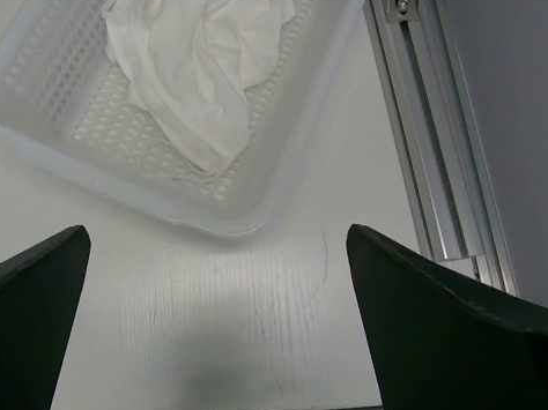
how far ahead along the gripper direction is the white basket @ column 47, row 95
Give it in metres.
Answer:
0.250
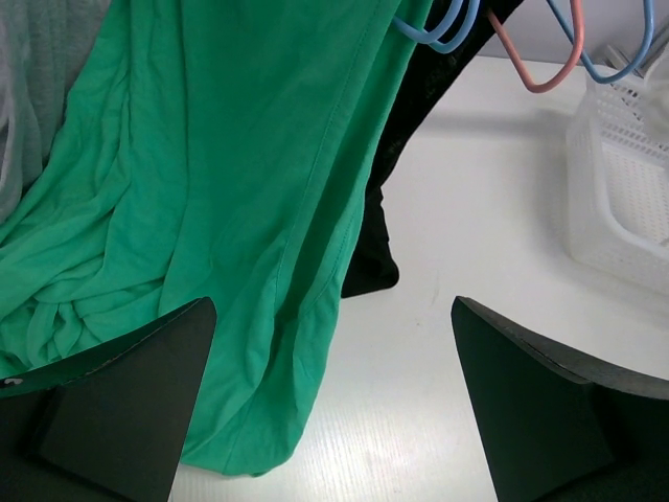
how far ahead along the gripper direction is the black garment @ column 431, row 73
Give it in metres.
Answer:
0.210
